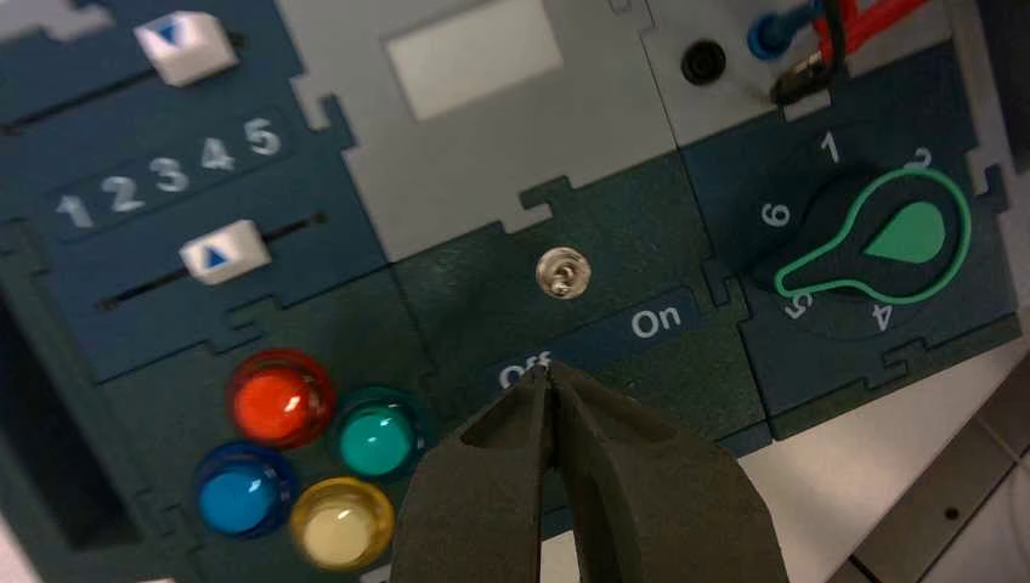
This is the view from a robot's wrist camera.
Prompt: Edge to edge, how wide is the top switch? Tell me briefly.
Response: 1.8cm wide.

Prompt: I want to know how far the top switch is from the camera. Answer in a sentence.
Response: It's 17.0cm away.

